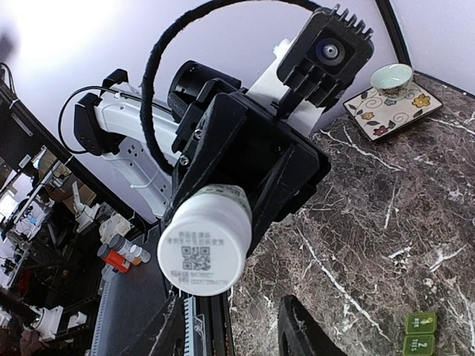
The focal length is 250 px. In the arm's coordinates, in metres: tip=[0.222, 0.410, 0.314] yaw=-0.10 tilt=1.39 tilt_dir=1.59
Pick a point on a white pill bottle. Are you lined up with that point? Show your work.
White pill bottle: at (205, 242)
Where the gripper would land if lowered straight down: (231, 307)
Error right in the picture ~ 0.017 m (measured parallel to the ground, though from here the point appears left of the landing spot)
Error up in the picture ~ 0.001 m
Picture right, in the arm's axes = (cos(yaw), sin(yaw)) = (cos(-0.10), sin(-0.10)) = (0.995, -0.100)
Picture up, in the arm's axes = (-sin(yaw), cos(yaw)) = (0.100, 0.995)
Move = error right * picture right + error up * picture up = 0.017 * (0.995, -0.100) + 0.001 * (0.100, 0.995) = (0.017, -0.001) m
New position = tip + move = (0.222, 0.410) + (0.017, -0.001) = (0.239, 0.409) m
Distance to move = sqrt(0.017**2 + (-0.001)**2) = 0.017 m
Lined up (within 0.02 m)? 0.017 < 0.02, so yes
